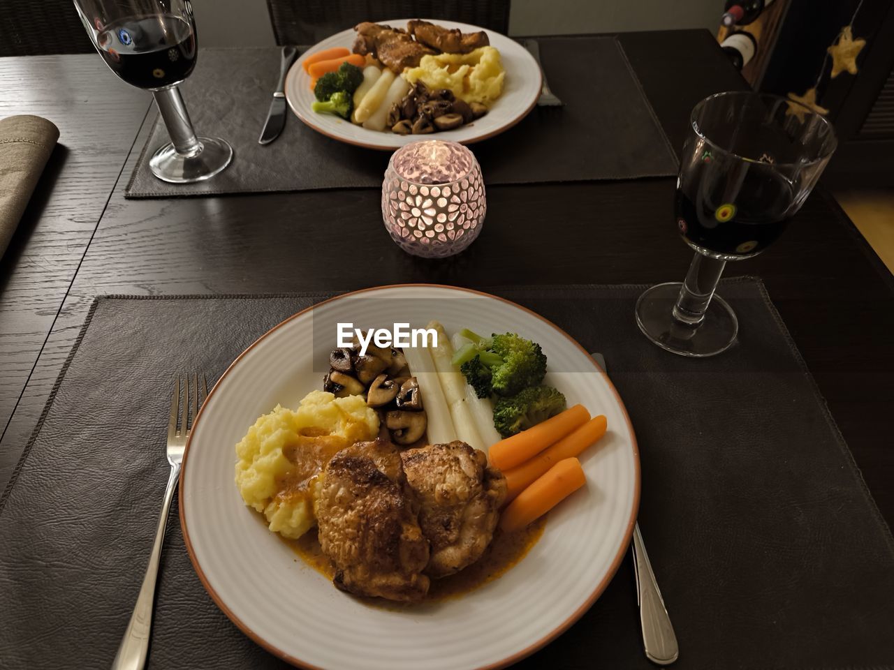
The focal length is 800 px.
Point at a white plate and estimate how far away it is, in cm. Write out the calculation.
Location: (468, 133)
Endpoints: (289, 102), (539, 86)
Size in the image = √((539 − 289)² + (102 − 86)²) = 251 px
Actual size ≈ 22.3 cm
Depth = focal length × actual size ÷ size in the image = 800 × 22.3 ÷ 251 = 71.1 cm
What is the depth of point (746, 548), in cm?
45.5
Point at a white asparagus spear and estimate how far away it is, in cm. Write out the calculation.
Location: (462, 400)
Endpoints: (428, 324), (486, 451)
Size in the image = √((486 − 428)² + (451 − 324)²) = 140 px
Actual size ≈ 8.9 cm
Depth = focal length × actual size ÷ size in the image = 800 × 8.9 ÷ 140 = 50.9 cm
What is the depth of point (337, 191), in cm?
67.2
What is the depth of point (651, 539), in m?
0.459
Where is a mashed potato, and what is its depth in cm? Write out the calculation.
Location: (297, 456)
Endpoints: (254, 507), (348, 396)
Size in the image = √((348 − 254)² + (507 − 396)²) = 145 px
Actual size ≈ 8.5 cm
Depth = focal length × actual size ÷ size in the image = 800 × 8.5 ÷ 145 = 46.9 cm
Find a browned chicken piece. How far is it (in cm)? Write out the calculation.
Location: (372, 525)
Endpoints: (352, 446), (392, 599)
Size in the image = √((392 − 352)² + (599 − 446)²) = 158 px
Actual size ≈ 8.3 cm
Depth = focal length × actual size ÷ size in the image = 800 × 8.3 ÷ 158 = 42.0 cm
